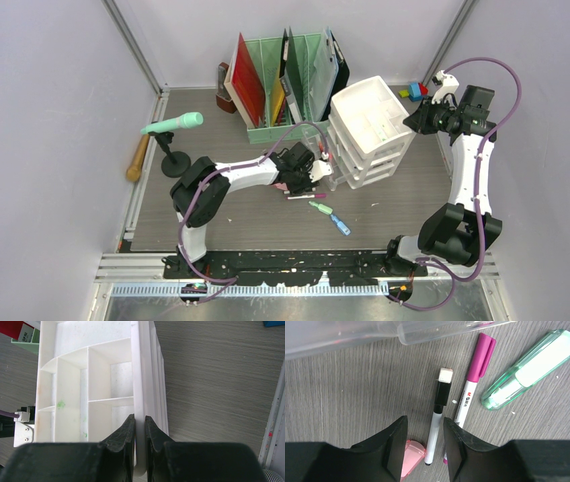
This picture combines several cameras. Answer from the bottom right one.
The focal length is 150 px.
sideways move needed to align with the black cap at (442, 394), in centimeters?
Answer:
Should be 2 cm right.
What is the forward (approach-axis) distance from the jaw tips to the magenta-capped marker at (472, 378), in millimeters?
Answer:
I'd say 18 mm.
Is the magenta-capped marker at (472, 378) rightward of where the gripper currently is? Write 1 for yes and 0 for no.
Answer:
1
